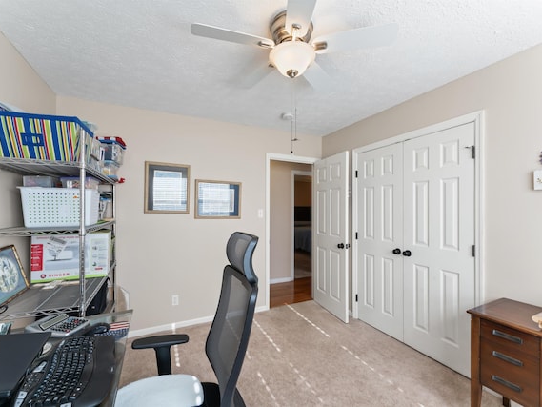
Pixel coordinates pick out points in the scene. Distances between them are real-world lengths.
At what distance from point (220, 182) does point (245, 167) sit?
0.38 meters

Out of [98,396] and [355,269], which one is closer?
[98,396]

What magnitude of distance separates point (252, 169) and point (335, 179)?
1058 mm

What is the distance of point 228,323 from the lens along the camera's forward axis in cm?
106

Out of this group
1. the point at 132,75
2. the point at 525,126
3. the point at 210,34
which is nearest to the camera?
the point at 210,34

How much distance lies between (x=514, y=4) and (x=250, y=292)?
1894mm

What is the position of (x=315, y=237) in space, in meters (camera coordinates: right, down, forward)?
(0.64, 0.49, 3.54)

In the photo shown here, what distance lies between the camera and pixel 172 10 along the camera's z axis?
4.32ft

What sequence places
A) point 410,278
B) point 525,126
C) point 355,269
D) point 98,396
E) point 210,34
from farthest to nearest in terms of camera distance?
1. point 355,269
2. point 410,278
3. point 525,126
4. point 210,34
5. point 98,396

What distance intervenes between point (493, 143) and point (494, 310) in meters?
1.16

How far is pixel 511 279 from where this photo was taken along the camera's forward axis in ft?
5.55

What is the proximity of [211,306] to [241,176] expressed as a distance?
160 centimetres

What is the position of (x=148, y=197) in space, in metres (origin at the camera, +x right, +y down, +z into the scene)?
(-1.31, -0.06, 2.67)

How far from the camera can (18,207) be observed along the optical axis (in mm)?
1668

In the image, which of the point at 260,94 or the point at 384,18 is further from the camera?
the point at 260,94

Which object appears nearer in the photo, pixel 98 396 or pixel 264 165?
pixel 98 396

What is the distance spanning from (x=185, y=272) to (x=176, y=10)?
2.40 meters

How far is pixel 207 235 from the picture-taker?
295 centimetres

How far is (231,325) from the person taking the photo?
39.6 inches

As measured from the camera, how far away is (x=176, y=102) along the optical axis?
247 centimetres

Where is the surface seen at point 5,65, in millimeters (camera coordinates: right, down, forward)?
(-1604, -835, 1528)

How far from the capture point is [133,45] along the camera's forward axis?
1601 millimetres

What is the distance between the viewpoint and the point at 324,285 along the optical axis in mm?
3327
